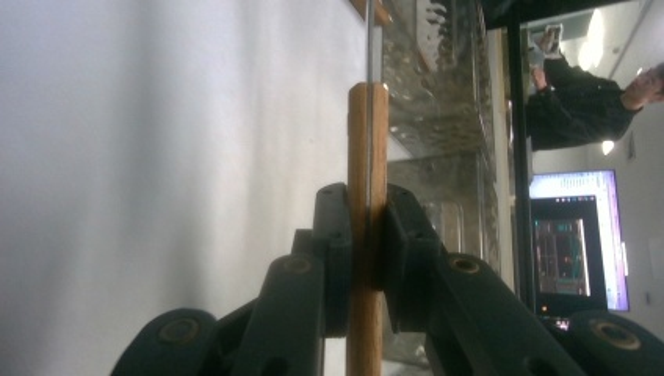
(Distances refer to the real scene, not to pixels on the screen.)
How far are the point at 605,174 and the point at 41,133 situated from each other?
13.430 feet

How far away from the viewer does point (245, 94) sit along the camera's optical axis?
140 mm

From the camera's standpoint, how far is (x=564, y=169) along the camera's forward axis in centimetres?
349.9

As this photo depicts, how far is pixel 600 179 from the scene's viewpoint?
3.220 metres

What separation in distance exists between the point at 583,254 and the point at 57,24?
6.266ft

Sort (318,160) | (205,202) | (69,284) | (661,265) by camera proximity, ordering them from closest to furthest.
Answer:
(69,284)
(205,202)
(318,160)
(661,265)

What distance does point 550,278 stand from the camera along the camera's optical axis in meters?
1.577

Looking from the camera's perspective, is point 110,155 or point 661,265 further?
point 661,265

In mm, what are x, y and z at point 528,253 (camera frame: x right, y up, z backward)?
(613, -202, -1052)

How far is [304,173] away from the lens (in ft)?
0.580

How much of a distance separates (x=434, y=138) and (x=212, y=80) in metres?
0.217

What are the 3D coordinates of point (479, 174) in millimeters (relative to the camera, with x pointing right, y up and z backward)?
(102, 9, -232)

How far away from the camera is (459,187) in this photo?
0.236 m

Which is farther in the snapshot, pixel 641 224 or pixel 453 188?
pixel 641 224

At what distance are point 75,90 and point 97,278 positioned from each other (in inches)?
1.87

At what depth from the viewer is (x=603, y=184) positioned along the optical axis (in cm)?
320.1

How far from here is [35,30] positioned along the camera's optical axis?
78 millimetres

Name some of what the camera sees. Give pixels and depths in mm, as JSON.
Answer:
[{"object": "wooden handle", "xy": [367, 195], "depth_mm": 91}]
